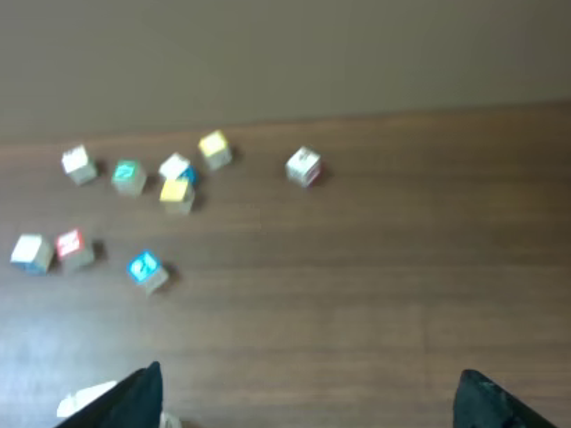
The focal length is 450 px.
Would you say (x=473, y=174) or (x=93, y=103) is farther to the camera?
(x=93, y=103)

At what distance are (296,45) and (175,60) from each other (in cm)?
15.3

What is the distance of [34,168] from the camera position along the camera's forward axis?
2.175ft

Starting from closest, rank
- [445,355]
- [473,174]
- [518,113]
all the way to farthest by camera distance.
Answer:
[445,355] → [473,174] → [518,113]

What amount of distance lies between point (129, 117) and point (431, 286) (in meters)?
0.470

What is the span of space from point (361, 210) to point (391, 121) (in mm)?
157

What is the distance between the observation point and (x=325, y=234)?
0.545 meters

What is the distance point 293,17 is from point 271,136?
0.561 feet

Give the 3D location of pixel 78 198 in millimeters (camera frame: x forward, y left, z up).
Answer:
(623, 279, 21)

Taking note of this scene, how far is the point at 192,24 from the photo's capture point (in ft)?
1.740

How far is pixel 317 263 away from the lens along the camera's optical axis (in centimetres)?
52.4

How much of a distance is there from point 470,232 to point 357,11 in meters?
0.286

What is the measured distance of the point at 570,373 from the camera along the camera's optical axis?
42.3cm

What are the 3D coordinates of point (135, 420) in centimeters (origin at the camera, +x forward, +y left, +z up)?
(8.2, 2.7, -3.8)

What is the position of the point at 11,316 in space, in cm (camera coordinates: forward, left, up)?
(53.5, 31.8, -11.9)

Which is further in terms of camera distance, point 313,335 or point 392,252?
point 392,252

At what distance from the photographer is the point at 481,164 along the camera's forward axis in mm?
574

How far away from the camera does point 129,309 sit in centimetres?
52.0

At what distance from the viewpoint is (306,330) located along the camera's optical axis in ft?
1.581

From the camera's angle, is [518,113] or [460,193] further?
[518,113]

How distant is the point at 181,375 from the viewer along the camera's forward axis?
47.1cm

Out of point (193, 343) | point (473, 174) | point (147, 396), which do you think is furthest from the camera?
point (473, 174)

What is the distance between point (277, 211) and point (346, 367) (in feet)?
0.691
